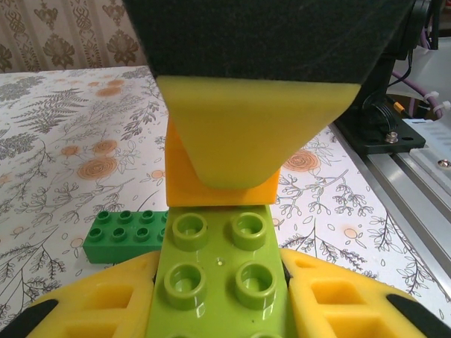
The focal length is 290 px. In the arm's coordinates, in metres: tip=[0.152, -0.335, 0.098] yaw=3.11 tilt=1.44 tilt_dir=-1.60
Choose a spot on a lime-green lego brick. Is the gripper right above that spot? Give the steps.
Lime-green lego brick: pixel (220, 267)
Going straight down, the gripper lands at: (220, 265)
Error right in the picture ≈ 0.001 m
Error up in the picture ≈ -0.015 m
Picture right, in the arm's axes = (cos(yaw), sin(yaw)) = (cos(3.11), sin(3.11)) = (-1.000, 0.032)
Picture up, in the arm's axes = (-sin(yaw), cos(yaw)) = (-0.032, -1.000)
Move = error right · picture right + error up · picture up = 0.001 · (-1.000, 0.032) + (-0.015) · (-0.032, -1.000) = (-0.001, 0.015) m
New position = tip + move = (0.152, -0.335) + (-0.001, 0.015) = (0.151, -0.320) m
Distance to move = √((-0.001)² + 0.015²) = 0.015 m
Lined up (within 0.02 m)? 0.015 < 0.02, so yes
